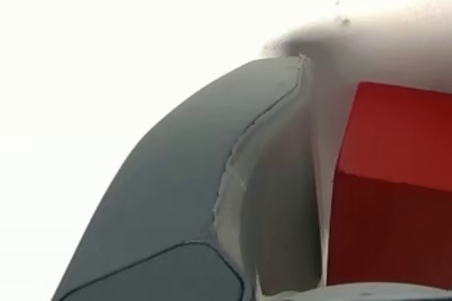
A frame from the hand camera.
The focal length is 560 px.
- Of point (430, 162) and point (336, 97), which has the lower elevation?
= point (336, 97)
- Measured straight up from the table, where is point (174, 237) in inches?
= 3.1
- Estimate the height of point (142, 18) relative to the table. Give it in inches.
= 0.0
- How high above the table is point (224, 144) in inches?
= 2.3
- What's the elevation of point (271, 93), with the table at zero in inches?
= 1.7
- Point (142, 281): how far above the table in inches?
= 3.4
